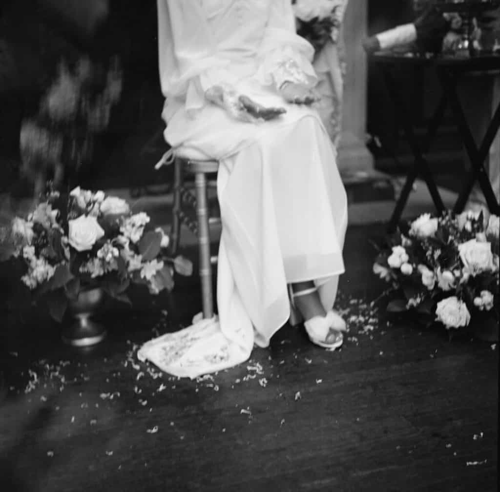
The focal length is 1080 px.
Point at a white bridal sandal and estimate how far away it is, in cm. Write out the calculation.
Pixel: (323, 325)
Edges: (290, 287), (339, 346)
Apparent span = sqrt((339 - 290)**2 + (346 - 287)**2) = 77 px
Actual span ~ 21.1 cm
Distance = focal length * actual span / apparent span = 1080 * 21.1 / 77 = 295.9 cm
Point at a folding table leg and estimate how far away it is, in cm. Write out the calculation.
Pixel: (415, 150)
Edges: (387, 67), (394, 228)
Apparent span = sqrt((394 - 387)**2 + (228 - 67)**2) = 161 px
Actual span ~ 53.4 cm
Distance = focal length * actual span / apparent span = 1080 * 53.4 / 161 = 358.2 cm
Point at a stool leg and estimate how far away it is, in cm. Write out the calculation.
Pixel: (204, 244)
Edges: (199, 172), (208, 317)
Apparent span = sqrt((208 - 199)**2 + (317 - 172)**2) = 145 px
Actual span ~ 40.6 cm
Distance = focal length * actual span / apparent span = 1080 * 40.6 / 145 = 302.4 cm
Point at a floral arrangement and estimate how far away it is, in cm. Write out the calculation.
Pixel: (90, 248)
Edges: (3, 242), (190, 263)
Apparent span = sqrt((190 - 3)**2 + (263 - 242)**2) = 188 px
Actual span ~ 51.0 cm
Distance = focal length * actual span / apparent span = 1080 * 51.0 / 188 = 293.0 cm
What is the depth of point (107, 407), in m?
2.691
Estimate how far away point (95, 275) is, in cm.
294.6
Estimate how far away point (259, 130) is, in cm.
285.7
